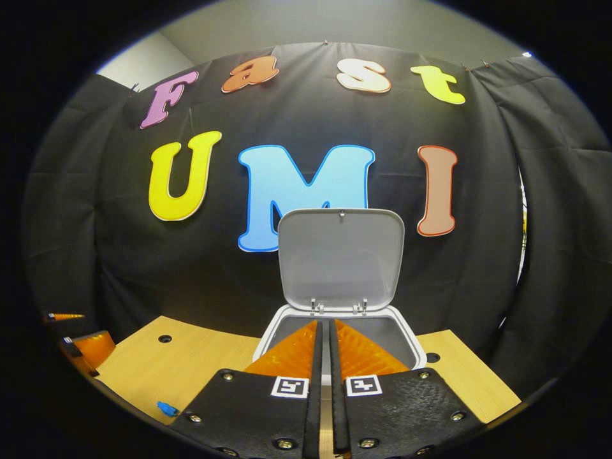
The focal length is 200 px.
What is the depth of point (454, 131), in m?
0.493
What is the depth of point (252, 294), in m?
0.535
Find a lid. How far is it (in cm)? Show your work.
Pixel: (340, 243)
Edges: (279, 259), (401, 259)
Apparent size = 401 - 279 = 122 px
Real size: about 19.4 cm
Depth = focal length * real size / apparent size = 200 * 19.4 / 122 = 31.8 cm
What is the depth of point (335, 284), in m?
0.329
